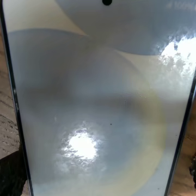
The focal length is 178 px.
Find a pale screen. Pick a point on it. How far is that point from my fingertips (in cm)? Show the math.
Where the fingertips would meet: pixel (112, 160), depth ≈ 9.5 cm
Pale screen: pixel (102, 98), depth ≈ 8.1 cm
Ahead = object depth - fingertip depth = 8.1 - 9.5 = -1.4 cm
Right of the fingertips ≈ -0.4 cm
Down from the fingertips ≈ -3.4 cm
Distance = √(ahead² + right² + down²) = √((-1.4)² + (-0.4)² + (-3.4)²) = 3.7 cm
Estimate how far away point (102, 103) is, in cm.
8.2
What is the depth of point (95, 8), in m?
0.067
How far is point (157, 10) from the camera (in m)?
0.067
